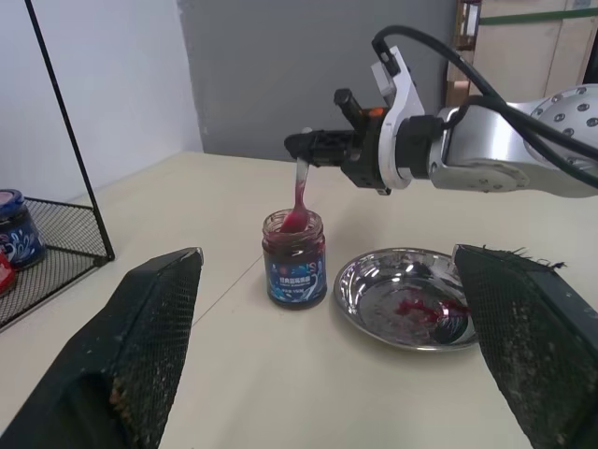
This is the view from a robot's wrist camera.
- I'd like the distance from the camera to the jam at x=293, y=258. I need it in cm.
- I'd say 31.7cm.
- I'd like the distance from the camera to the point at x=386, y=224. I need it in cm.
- I'd say 48.6cm.
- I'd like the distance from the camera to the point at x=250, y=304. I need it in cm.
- I'd say 36.3cm.
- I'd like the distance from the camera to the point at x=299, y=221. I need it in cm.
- I'd say 32.0cm.
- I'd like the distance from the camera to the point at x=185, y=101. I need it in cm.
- I'd say 87.3cm.
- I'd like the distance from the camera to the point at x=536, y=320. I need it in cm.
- I'd say 6.8cm.
